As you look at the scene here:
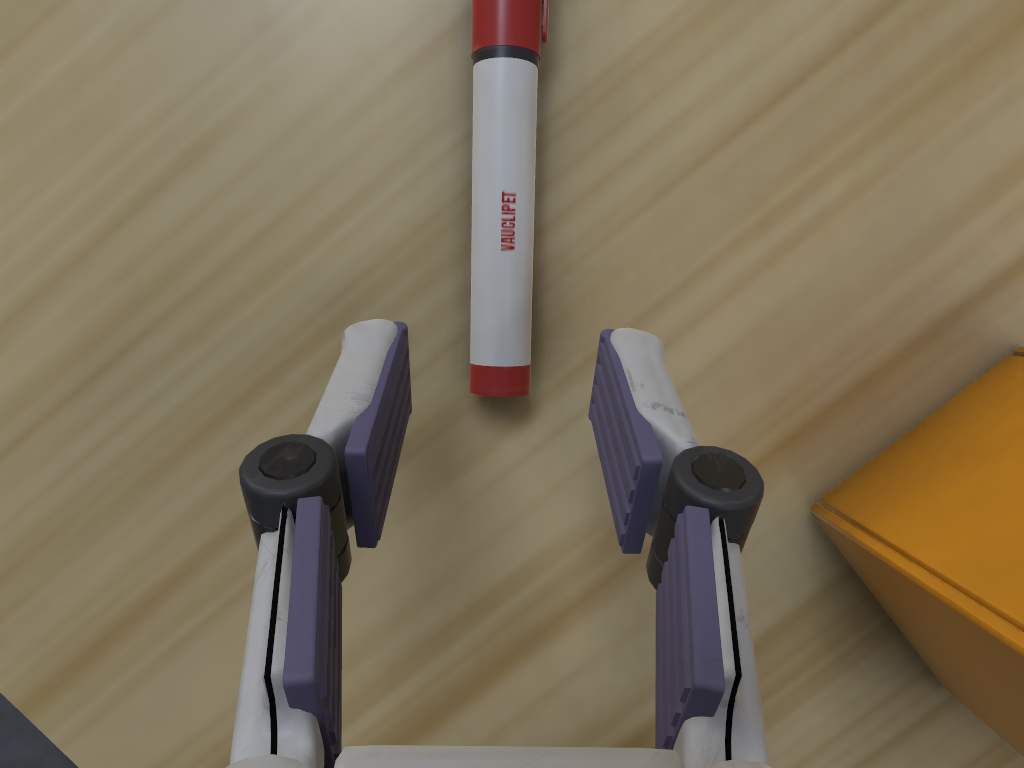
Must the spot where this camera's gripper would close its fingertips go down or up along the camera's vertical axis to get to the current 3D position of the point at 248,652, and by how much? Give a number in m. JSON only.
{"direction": "down", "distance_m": 0.030}

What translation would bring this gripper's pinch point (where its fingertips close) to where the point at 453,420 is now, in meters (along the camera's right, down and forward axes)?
(-0.015, 0.006, 0.053)

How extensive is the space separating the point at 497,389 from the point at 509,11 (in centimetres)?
9.4

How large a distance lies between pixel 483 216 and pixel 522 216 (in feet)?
0.03

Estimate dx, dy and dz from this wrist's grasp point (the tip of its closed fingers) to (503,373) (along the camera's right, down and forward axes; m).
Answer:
(0.000, -0.007, 0.034)

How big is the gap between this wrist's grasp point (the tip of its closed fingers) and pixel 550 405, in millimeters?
55

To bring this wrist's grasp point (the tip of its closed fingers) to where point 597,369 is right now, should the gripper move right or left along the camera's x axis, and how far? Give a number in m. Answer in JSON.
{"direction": "right", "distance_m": 0.021}

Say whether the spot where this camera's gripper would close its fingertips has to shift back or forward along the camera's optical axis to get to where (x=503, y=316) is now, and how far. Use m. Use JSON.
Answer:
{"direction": "forward", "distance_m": 0.032}

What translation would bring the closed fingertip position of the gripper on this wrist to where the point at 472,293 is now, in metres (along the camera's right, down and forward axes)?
(-0.009, -0.029, 0.036)

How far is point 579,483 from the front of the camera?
19.3 cm

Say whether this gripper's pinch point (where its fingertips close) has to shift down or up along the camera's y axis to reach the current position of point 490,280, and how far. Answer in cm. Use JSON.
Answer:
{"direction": "up", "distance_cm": 3.2}

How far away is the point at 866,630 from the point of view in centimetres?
20.3

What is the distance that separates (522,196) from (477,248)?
0.02 meters

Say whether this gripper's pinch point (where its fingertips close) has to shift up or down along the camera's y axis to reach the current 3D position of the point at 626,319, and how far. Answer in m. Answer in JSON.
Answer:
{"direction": "up", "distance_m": 0.024}

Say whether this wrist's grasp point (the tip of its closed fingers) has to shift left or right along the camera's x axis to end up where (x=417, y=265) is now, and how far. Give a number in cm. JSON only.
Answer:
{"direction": "left", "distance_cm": 2.5}

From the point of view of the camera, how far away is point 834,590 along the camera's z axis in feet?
0.66

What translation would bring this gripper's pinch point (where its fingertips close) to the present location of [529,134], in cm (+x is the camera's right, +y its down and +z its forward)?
(0.7, -6.9, 2.8)

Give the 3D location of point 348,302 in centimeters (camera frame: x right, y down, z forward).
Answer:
(-4.7, -2.3, 18.3)

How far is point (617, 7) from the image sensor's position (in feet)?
0.57

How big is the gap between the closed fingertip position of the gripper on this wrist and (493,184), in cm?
6.2
